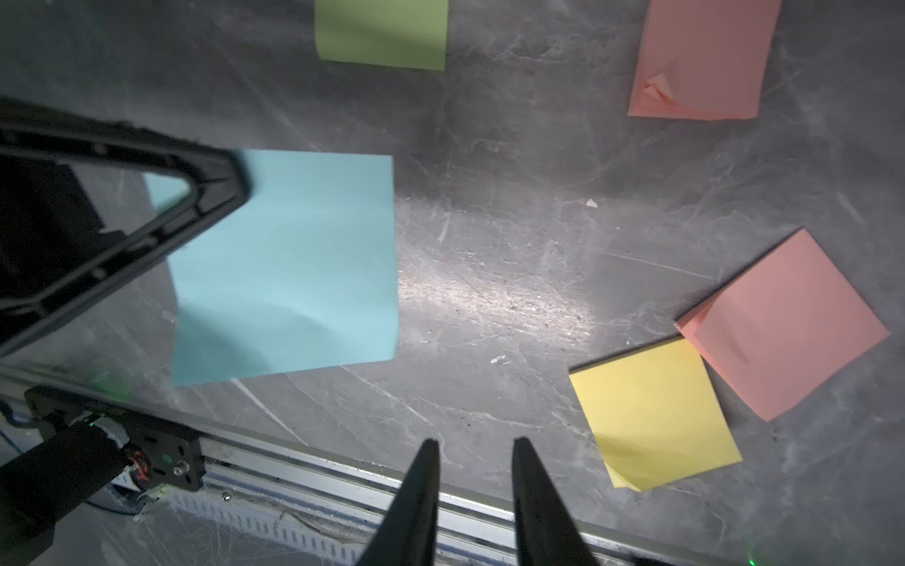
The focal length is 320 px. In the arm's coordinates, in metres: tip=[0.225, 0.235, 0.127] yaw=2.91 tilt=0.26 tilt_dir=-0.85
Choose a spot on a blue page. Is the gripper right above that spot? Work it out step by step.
Blue page: at (284, 281)
Going straight down, the gripper lands at: (507, 300)
Error right in the image ~ -0.074 m
Error up in the image ~ 0.039 m
Image right, in the arm's axes = (cos(yaw), sin(yaw)) = (cos(2.91), sin(2.91)) = (-0.973, 0.230)
Image up, in the arm's axes = (-sin(yaw), cos(yaw)) = (-0.230, -0.973)
Move = error right * image right + error up * image up = -0.074 * (-0.973, 0.230) + 0.039 * (-0.230, -0.973) = (0.063, -0.055) m
Target = tip + move = (0.225, 0.235) + (0.063, -0.055) = (0.288, 0.180) m
Distance to move = sqrt(0.063**2 + (-0.055)**2) = 0.084 m
Lined up (within 0.02 m)? 0.084 >= 0.02, so no
